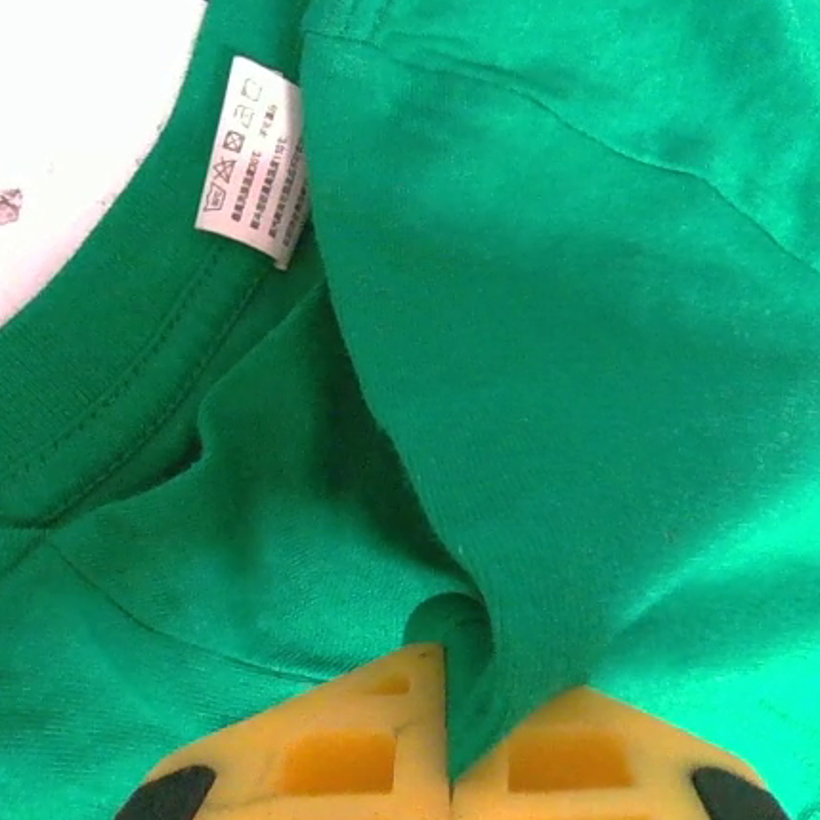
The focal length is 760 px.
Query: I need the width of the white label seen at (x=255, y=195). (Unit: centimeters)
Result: 1.7 centimeters
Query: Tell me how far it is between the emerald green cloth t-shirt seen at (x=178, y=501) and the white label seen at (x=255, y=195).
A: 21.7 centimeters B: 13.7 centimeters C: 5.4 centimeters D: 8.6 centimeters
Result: C
